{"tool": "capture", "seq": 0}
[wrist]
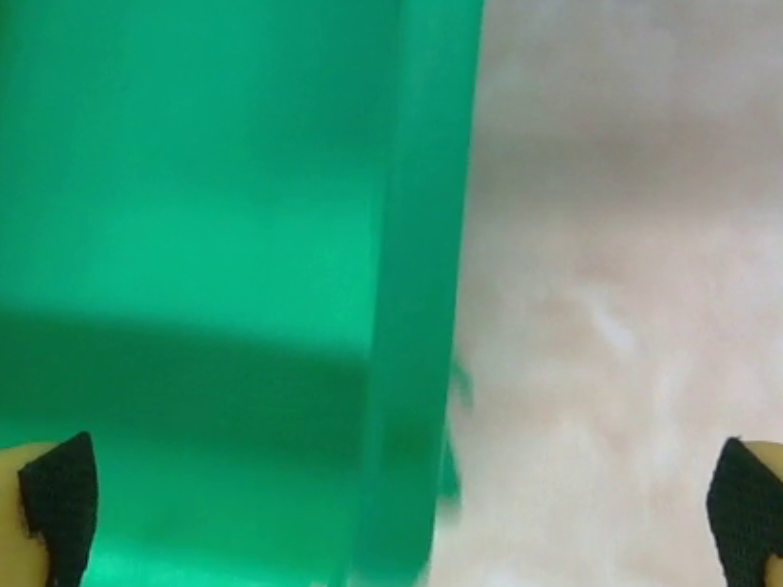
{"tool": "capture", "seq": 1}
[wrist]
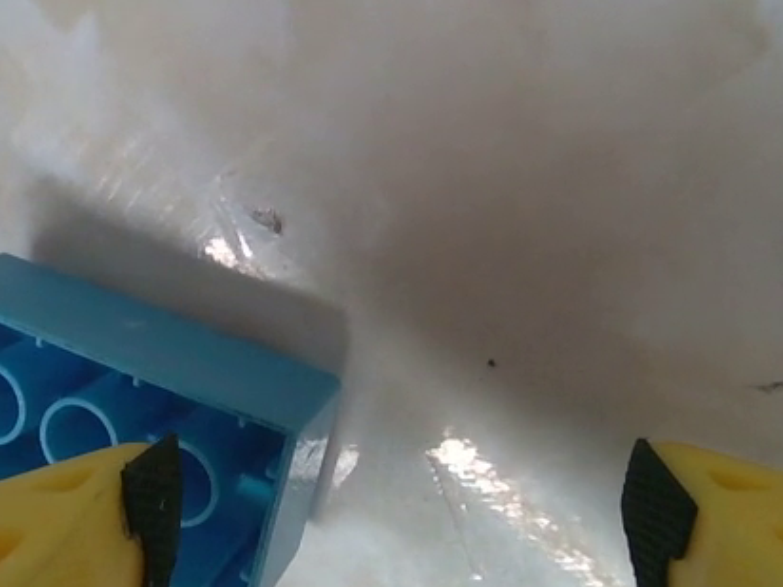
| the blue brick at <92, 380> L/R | left |
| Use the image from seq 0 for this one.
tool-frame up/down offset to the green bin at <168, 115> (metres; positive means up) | 0.013 |
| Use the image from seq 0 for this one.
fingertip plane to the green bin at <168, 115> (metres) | 0.099 |
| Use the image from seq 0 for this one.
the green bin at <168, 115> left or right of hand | left |
